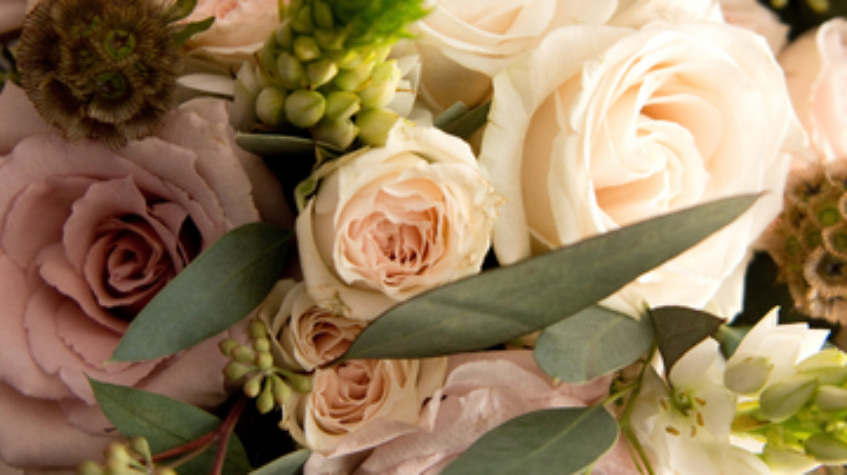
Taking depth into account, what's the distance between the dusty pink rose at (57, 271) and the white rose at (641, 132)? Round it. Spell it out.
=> Six inches.
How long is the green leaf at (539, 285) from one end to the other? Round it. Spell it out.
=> Four inches.
